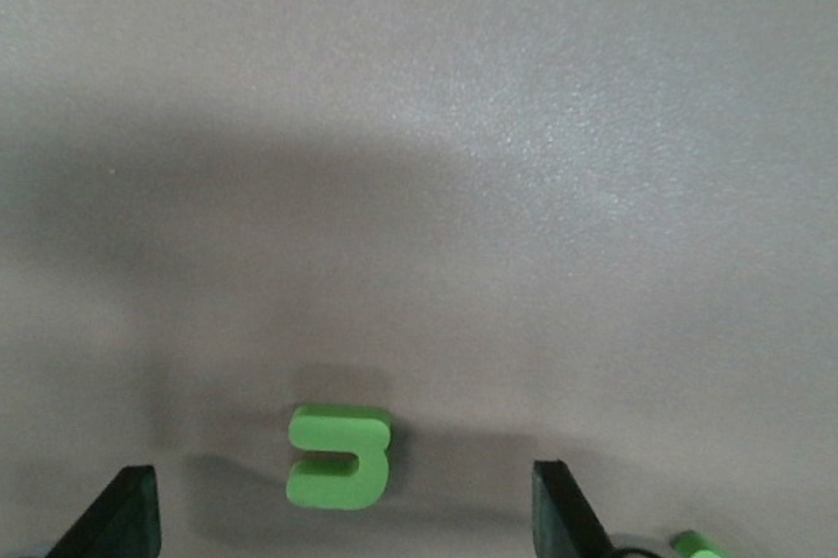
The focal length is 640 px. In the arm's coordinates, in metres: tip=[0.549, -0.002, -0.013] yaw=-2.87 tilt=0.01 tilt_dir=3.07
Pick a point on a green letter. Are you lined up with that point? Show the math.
Green letter: pixel (371, 468)
Where the gripper would land: (346, 474)
Offset right in the image ≈ 0.007 m
Offset up in the image ≈ 0.007 m
Image right, in the arm's axes = (cos(yaw), sin(yaw)) = (cos(-2.87), sin(-2.87)) = (-0.963, -0.268)
Image up, in the arm's axes = (-sin(yaw), cos(yaw)) = (0.268, -0.963)
Move = offset right * image right + offset up * image up = 0.007 * (-0.963, -0.268) + 0.007 * (0.268, -0.963) = (-0.005, -0.009) m
New position = tip + move = (0.549, -0.002) + (-0.005, -0.009) = (0.544, -0.011) m
Distance to move = sqrt((-0.005)^2 + (-0.009)^2) = 0.010 m
Lined up (within 0.02 m)? 0.010 < 0.02, so yes
